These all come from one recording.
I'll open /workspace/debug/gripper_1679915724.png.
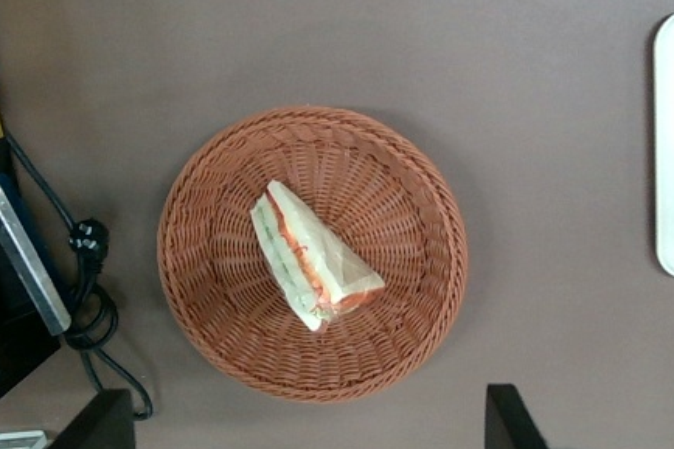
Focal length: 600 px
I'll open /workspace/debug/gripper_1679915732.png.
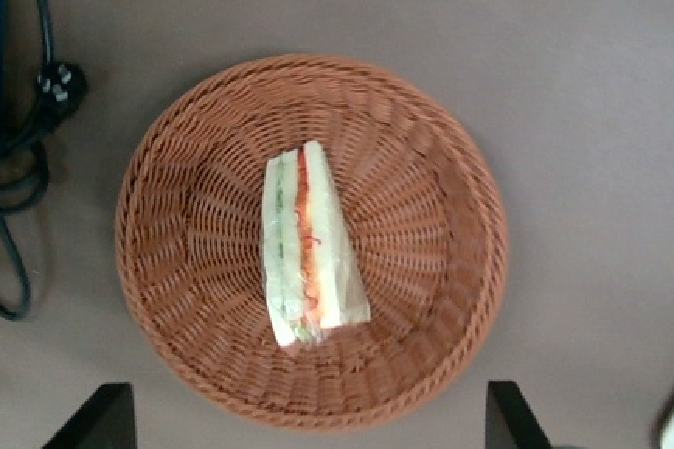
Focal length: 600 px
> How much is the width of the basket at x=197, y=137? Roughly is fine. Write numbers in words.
twenty-nine centimetres
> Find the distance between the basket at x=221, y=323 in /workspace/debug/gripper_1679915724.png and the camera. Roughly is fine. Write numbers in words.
sixty-one centimetres
